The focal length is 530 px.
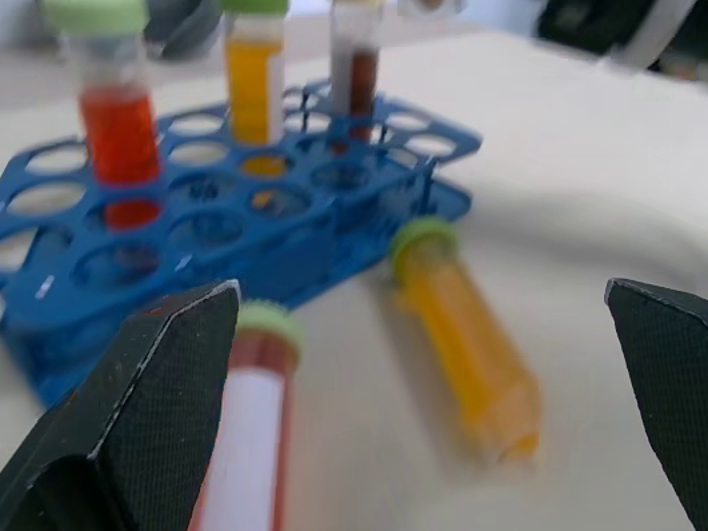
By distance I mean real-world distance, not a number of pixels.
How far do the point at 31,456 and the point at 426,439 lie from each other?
0.148 meters

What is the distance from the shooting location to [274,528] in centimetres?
13.7

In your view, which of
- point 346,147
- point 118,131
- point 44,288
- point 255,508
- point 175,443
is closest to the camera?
point 175,443

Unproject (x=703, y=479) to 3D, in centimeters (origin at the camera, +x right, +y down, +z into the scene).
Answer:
(4.9, 3.0, 7.2)

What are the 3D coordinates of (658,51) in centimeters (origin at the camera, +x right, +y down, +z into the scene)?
(11.2, -7.9, 18.7)

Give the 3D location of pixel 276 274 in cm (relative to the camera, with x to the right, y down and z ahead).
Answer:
(-3.3, 0.4, 23.0)

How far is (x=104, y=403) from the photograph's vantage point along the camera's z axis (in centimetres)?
6.2

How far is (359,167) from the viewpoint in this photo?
262 millimetres

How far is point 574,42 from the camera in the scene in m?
0.188

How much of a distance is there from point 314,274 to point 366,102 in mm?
124

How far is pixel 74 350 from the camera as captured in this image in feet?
0.634

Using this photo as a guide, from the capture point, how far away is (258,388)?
0.168m

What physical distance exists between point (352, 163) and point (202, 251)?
9.8cm

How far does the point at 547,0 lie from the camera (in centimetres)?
18.1

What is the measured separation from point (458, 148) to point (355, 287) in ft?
0.322

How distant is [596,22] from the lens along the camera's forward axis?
0.181 metres

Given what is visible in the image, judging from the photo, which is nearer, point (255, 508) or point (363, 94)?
point (255, 508)

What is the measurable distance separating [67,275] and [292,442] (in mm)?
95

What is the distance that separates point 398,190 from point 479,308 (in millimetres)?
102

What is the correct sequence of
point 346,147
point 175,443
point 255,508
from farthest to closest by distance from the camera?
point 346,147
point 255,508
point 175,443

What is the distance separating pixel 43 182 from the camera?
0.238m

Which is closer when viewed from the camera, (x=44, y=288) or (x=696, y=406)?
(x=696, y=406)

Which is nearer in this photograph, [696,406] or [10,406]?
[696,406]
